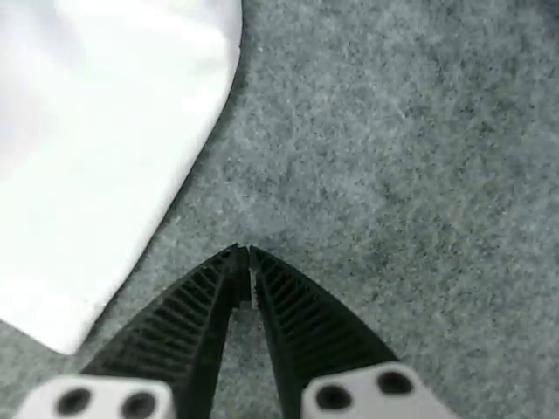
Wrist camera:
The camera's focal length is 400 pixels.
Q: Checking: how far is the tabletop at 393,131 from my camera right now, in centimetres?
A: ~12.9 cm.
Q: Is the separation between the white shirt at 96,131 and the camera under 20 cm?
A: Yes.
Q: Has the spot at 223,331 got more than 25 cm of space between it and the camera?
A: No.
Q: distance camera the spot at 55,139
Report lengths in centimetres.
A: ~11.6 cm.
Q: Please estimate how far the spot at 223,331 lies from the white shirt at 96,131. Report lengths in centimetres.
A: ~6.8 cm.
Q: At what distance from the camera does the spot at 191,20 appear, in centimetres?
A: ~11.6 cm.
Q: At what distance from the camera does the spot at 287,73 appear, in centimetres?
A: ~12.2 cm.
